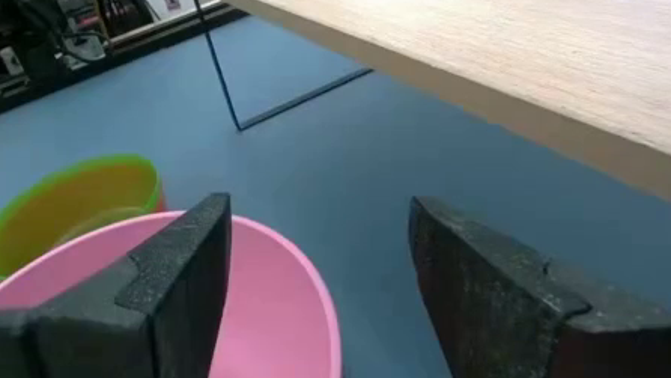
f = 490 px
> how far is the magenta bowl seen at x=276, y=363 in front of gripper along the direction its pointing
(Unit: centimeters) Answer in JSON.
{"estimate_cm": 7.0}
